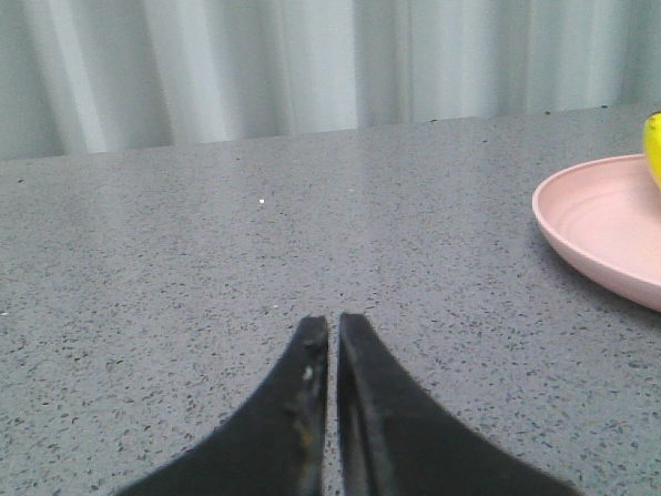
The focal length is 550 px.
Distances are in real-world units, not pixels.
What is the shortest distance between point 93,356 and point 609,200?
327 mm

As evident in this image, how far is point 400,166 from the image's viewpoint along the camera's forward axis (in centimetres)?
50.4

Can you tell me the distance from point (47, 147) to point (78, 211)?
0.824ft

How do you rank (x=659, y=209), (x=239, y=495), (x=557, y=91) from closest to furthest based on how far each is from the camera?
(x=239, y=495) < (x=659, y=209) < (x=557, y=91)

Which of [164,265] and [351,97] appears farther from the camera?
[351,97]

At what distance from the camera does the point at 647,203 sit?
36.2 centimetres

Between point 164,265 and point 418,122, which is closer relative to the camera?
point 164,265

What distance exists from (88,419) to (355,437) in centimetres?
19.5

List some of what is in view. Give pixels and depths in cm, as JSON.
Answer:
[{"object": "plate", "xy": [600, 220], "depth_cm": 35.0}]

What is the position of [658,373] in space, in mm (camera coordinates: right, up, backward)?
(137, -52, -233)

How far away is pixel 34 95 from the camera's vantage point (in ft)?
2.089

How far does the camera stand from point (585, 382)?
0.761 feet

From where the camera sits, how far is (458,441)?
67 millimetres

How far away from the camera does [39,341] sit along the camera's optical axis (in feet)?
0.966

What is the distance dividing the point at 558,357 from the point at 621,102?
0.502 metres

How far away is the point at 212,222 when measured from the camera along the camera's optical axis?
0.423m

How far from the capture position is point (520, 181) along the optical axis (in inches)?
17.41

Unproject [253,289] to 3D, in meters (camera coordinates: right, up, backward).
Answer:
(-0.046, -0.024, -0.325)
